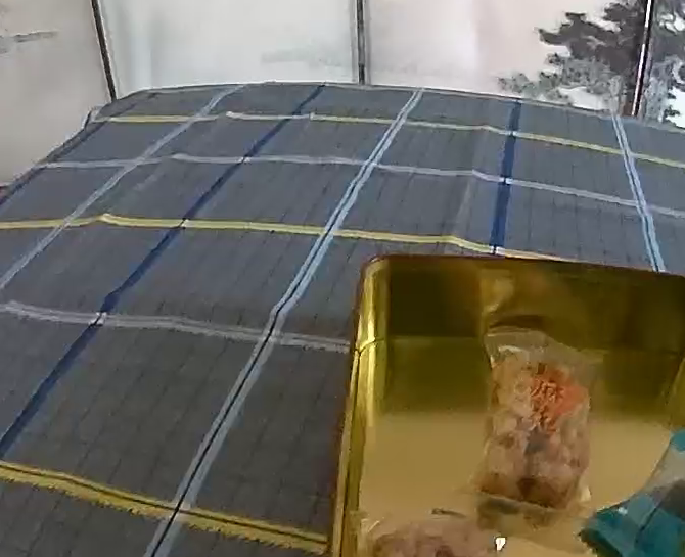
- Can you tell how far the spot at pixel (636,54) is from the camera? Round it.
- ~96 centimetres
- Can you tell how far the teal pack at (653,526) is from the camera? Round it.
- ~19 centimetres
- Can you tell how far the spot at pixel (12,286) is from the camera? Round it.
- ~38 centimetres
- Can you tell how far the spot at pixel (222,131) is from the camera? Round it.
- ~58 centimetres
